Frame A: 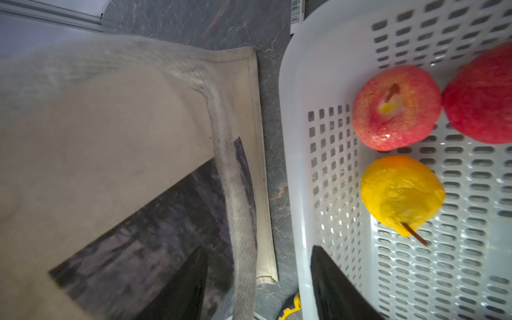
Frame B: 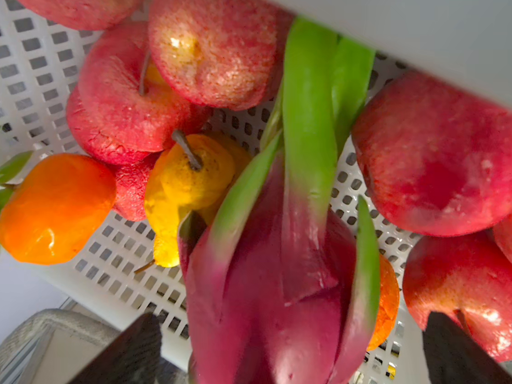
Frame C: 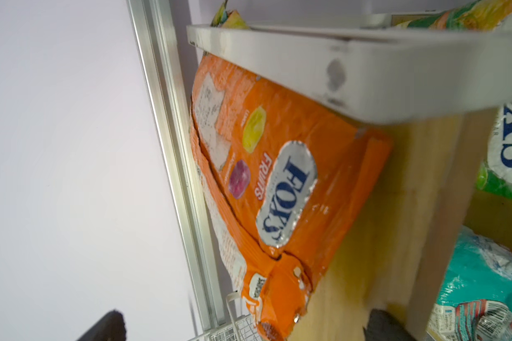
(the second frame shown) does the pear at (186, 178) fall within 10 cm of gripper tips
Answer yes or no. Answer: Yes
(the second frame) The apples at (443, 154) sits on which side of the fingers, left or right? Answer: right
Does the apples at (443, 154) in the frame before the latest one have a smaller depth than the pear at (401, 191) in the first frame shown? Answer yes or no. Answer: Yes
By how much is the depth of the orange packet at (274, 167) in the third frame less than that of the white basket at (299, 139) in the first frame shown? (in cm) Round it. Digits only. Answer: 3
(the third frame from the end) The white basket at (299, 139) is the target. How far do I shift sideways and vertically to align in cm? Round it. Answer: right 3 / up 4
